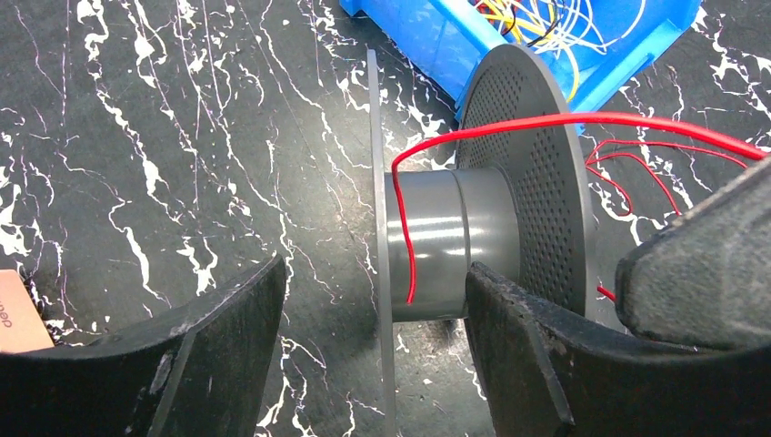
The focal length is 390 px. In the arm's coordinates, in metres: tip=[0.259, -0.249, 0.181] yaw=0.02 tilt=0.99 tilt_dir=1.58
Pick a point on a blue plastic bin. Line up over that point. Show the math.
Blue plastic bin: at (437, 29)
Going straight down, the gripper lands at: (371, 267)
Offset right in the picture ≈ 0.041 m
Offset up in the picture ≈ 0.151 m
Picture right, in the arm's axes = (cos(yaw), sin(yaw)) = (cos(0.02), sin(0.02)) = (1.000, 0.020)
Picture up, in the arm's axes = (-sin(yaw), cos(yaw)) = (-0.020, 1.000)
Move = offset right · picture right + offset up · picture up = 0.041 · (1.000, 0.020) + 0.151 · (-0.020, 1.000) = (0.038, 0.152) m
Goal = tip + move = (0.259, -0.249) + (0.038, 0.152) = (0.297, -0.097) m
Length of the move = √(0.038² + 0.152²) = 0.157 m
Lined up already (within 0.02 m)? 0.157 ≥ 0.02, so no
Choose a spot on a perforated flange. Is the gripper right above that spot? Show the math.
Perforated flange: at (515, 91)
Going straight down, the gripper lands at: (371, 267)
Offset right in the picture ≈ 0.062 m
Offset up in the picture ≈ 0.077 m
Picture right, in the arm's axes = (cos(yaw), sin(yaw)) = (cos(0.02), sin(0.02)) = (1.000, 0.020)
Picture up, in the arm's axes = (-sin(yaw), cos(yaw)) = (-0.020, 1.000)
Move = offset right · picture right + offset up · picture up = 0.062 · (1.000, 0.020) + 0.077 · (-0.020, 1.000) = (0.060, 0.078) m
Goal = tip + move = (0.259, -0.249) + (0.060, 0.078) = (0.319, -0.171) m
Length of the move = √(0.060² + 0.078²) = 0.098 m
Lined up (within 0.02 m)? 0.098 ≥ 0.02, so no
